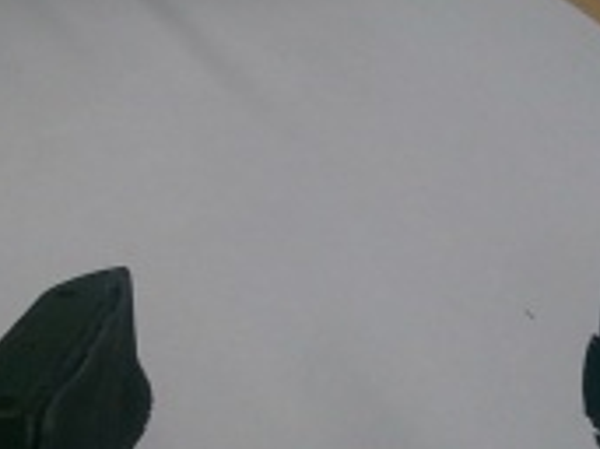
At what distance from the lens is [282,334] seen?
0.206 metres

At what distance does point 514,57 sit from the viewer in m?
0.378

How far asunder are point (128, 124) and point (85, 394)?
0.189 m

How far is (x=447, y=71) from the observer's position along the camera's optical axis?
1.135ft

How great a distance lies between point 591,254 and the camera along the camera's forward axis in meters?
0.275

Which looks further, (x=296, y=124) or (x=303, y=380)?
(x=296, y=124)

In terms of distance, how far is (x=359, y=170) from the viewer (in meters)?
0.273

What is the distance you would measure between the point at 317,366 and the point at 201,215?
0.061 metres

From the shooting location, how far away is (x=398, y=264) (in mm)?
241

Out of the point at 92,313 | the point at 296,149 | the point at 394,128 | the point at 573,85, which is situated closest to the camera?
the point at 92,313

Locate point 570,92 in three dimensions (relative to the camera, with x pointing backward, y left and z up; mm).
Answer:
(-369, -130, 63)

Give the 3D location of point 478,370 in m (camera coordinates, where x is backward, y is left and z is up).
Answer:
(-0.217, -0.051, -0.042)

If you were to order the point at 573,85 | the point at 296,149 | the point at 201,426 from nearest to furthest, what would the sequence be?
1. the point at 201,426
2. the point at 296,149
3. the point at 573,85

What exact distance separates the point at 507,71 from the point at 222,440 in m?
0.254

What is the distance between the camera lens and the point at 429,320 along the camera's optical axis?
226mm

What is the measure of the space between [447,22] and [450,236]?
0.165 m

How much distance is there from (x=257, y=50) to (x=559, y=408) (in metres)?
0.181

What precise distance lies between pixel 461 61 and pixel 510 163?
0.241 feet

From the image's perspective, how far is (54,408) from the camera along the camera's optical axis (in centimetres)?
6.8

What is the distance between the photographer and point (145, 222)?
0.223 metres

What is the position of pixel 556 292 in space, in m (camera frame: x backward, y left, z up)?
(-0.253, -0.086, -0.023)

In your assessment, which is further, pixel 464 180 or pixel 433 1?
pixel 433 1

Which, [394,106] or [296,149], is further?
[394,106]
